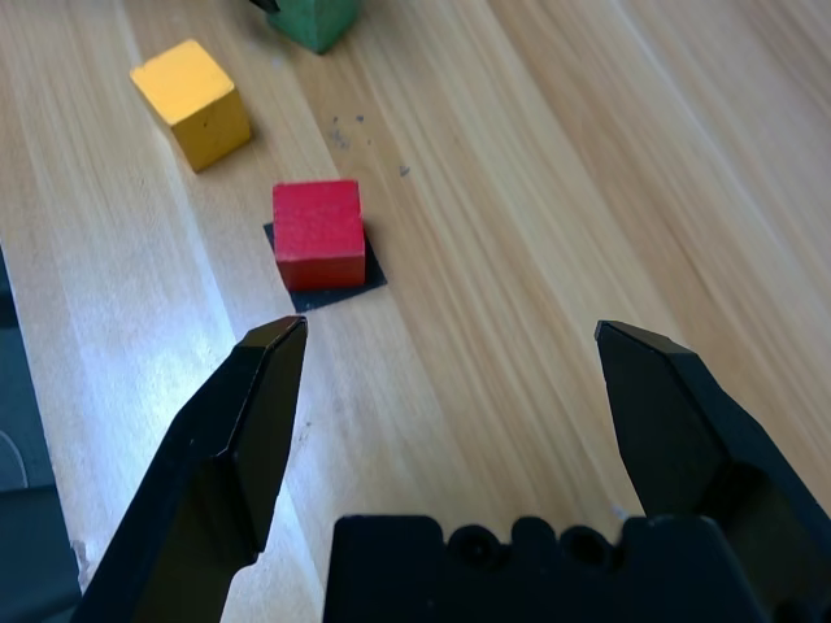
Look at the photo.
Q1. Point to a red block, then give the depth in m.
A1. (317, 234), 0.229 m

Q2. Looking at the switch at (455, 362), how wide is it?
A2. Switch not visible.

